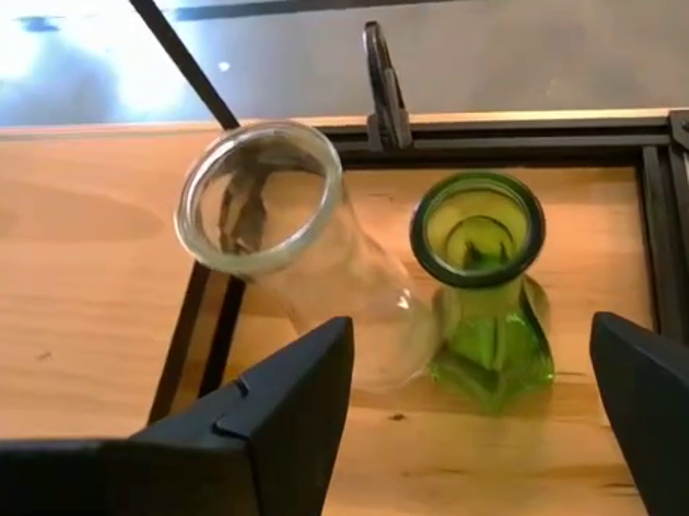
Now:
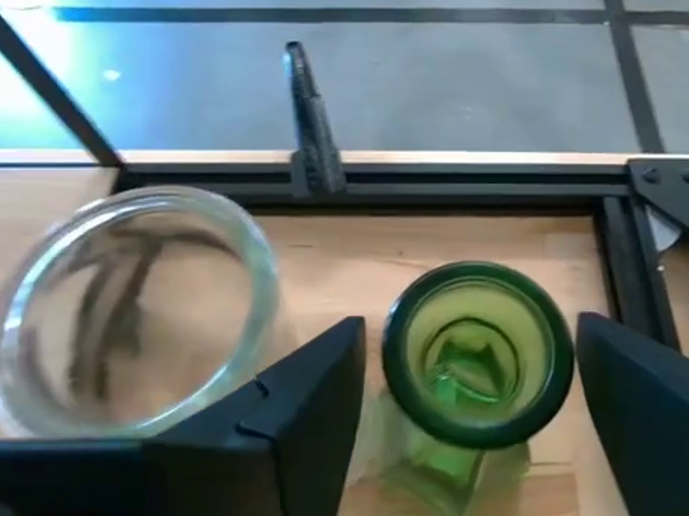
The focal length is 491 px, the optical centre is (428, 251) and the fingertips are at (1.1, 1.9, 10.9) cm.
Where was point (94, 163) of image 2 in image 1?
[223, 126]
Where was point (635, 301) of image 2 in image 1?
[664, 239]
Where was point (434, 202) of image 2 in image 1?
[489, 154]
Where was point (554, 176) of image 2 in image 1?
[598, 129]
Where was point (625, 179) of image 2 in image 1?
[665, 130]
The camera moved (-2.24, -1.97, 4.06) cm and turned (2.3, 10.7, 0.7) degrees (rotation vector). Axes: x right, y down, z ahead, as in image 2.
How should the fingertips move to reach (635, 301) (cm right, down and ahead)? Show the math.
Same point in image 1: (664, 239)
Lens distortion: small
Corrected for the turn = (664, 239) rotated by (-2.3, -10.7, -0.7) degrees = (559, 257)
Shift in x = 559 - 635 = -76 px
Pixels from centre = 559 - 428 = 131 px
Depth = (focal length × move right - pixels from centre × move ahead) / shift = (491 × (-2.24) - 131 × 4.06) / (-76) = (-1099.84 - 531.86) / (-76) = -1631.7 / (-76) = 21.5 cm
Right of the camera = (x - centre x) × depth / focal length = (635 - 428) × 21.5 / 491 = 9.1 cm
Down from the camera = (y - centre y) × depth / focal length = (301 - 251) × 21.5 / 491 = 2.2 cm
From the fingertips = (right, down, depth) - fingertips = (9.1, 2.2, 21.5) - (1.1, 1.9, 10.9) = (8.0, 0.3, 10.6) cm
Would closing now pinch that exact spot? no
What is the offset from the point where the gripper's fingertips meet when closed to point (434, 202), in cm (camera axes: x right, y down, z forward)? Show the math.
Same point in image 1: (489, 154)
Lens distortion: small
Corrected for the turn = (489, 154) rotated by (-2.3, -10.7, -0.7) degrees = (396, 175)
Shift in x = 396 - 434 = -38 px
Pixels from centre = 396 - 428 = -32 px
Depth = (focal length × move right - pixels from centre × move ahead) / shift = (491 × (-2.24) - (-32) × 4.06) / (-38) = (-1099.84 - (-129.92)) / (-38) = -969.92 / (-38) = 25.5 cm
Right of the camera = (x - centre x) × depth / focal length = (434 - 428) × 25.5 / 491 = 0.3 cm
Down from the camera = (y - centre y) × depth / focal length = (202 - 251) × 25.5 / 491 = -2.5 cm
From the fingertips = (right, down, depth) - fingertips = (0.3, -2.5, 25.5) - (1.1, 1.9, 10.9) = (-0.8, -4.4, 14.6) cm
Would closing now pinch that exact spot? no
